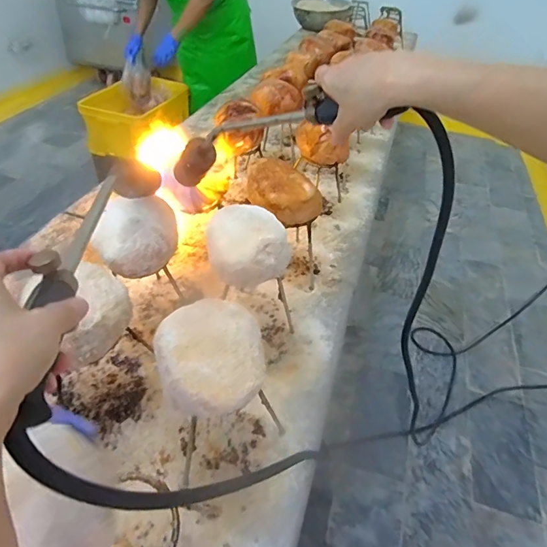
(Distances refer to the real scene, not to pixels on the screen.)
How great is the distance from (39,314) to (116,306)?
1.003ft

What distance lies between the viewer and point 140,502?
0.964 ft

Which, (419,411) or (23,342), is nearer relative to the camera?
(23,342)

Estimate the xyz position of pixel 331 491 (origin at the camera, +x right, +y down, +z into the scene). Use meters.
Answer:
(0.181, 0.676, 1.344)

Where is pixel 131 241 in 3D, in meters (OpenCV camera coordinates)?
(-0.197, -0.045, 0.594)

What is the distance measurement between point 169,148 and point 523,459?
149.3 centimetres

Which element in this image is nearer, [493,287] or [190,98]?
[493,287]

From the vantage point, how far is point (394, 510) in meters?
1.31

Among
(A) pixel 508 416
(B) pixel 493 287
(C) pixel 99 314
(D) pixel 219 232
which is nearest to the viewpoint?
(C) pixel 99 314

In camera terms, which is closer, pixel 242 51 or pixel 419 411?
pixel 419 411

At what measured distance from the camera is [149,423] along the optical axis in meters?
0.65

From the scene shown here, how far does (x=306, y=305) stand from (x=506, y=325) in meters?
1.49

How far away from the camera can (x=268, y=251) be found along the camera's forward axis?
0.61 metres

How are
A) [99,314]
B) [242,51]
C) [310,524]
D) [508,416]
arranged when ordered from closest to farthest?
[99,314]
[310,524]
[508,416]
[242,51]

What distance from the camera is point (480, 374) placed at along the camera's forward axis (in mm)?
1714

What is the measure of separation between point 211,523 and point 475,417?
134.3 centimetres

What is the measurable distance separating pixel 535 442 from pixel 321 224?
3.764ft

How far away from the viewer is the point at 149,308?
2.644 feet

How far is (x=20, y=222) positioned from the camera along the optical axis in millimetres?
2379

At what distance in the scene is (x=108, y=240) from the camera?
619 mm

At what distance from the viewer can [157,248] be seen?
61.1 cm

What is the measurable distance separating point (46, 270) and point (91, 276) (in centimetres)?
26.0

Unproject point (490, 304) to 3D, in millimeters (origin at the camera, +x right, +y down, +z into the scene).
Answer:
(1061, 152, 2028)
